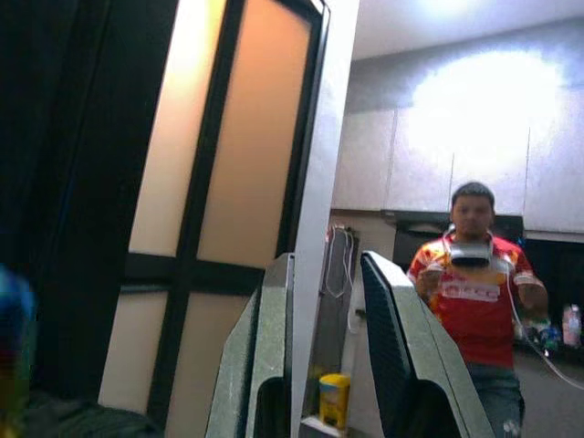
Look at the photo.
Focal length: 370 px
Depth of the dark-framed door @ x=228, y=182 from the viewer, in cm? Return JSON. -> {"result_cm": 101.2}
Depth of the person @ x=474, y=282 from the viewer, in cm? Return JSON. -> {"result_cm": 141.2}
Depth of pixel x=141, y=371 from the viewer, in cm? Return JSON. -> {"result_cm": 84.9}
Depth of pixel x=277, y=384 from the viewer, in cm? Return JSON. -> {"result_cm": 6.8}
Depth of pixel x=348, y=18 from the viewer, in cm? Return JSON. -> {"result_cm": 136.8}
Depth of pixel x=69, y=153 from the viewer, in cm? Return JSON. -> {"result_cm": 41.3}
